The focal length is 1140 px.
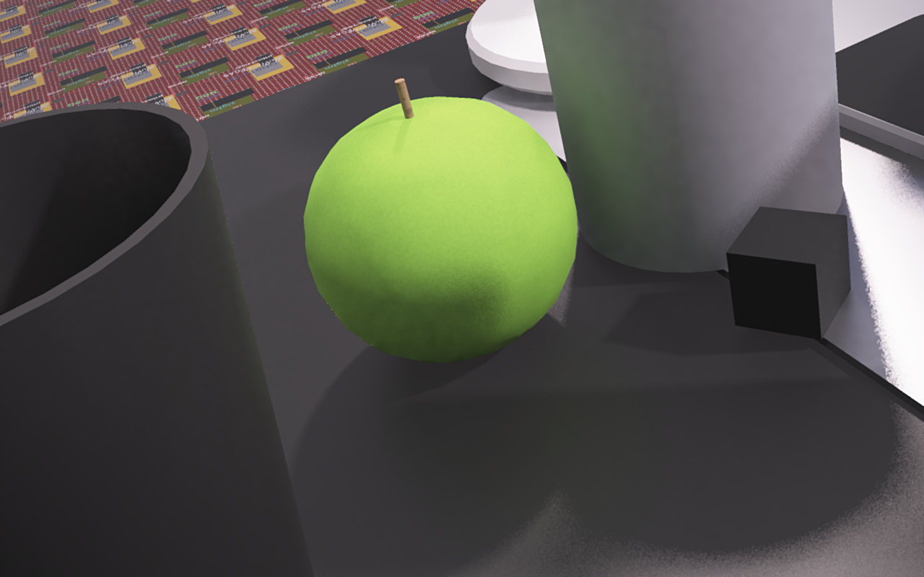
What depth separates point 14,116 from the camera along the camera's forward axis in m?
3.088

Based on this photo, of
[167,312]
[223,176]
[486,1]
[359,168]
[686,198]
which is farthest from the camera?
[486,1]

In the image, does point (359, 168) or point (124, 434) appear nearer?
point (124, 434)

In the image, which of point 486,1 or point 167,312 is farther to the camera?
point 486,1

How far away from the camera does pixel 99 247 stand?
24.1cm

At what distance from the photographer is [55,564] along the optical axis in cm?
18.5

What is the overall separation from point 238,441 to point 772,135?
6.73 inches

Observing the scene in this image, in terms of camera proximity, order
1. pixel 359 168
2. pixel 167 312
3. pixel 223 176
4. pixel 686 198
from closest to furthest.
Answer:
pixel 167 312
pixel 359 168
pixel 686 198
pixel 223 176

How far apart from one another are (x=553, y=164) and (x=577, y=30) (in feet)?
0.117

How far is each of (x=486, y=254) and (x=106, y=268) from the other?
12.6 cm

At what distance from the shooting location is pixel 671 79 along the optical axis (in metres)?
0.291

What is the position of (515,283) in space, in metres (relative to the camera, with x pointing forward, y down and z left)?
(0.284, -0.001, -0.013)

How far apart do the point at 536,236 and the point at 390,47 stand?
2649 millimetres

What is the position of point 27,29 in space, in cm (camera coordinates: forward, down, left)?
(383.1, -87.5, 146.6)

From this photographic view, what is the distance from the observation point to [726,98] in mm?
293

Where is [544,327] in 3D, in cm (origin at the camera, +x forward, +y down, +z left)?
(32.2, 1.1, -2.3)

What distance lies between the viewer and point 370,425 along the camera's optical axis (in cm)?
30.4

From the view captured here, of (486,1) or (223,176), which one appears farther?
(486,1)

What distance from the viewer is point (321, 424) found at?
0.309 m

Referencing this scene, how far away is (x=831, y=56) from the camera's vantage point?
31.0 cm

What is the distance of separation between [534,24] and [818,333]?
23.6cm

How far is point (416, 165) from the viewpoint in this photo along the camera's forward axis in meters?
0.280

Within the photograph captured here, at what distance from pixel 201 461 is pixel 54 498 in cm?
2.6
